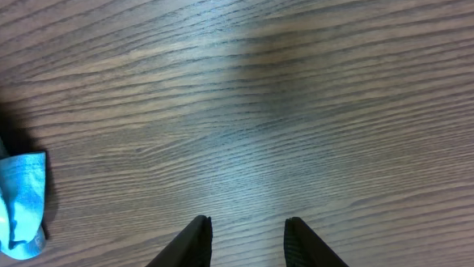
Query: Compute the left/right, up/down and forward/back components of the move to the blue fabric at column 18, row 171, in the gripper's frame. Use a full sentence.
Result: Go 18.8 cm to the left, 4.6 cm down and 10.8 cm forward.
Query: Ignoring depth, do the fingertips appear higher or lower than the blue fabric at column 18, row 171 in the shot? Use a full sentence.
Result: In the shot, the fingertips appear lower than the blue fabric at column 18, row 171.
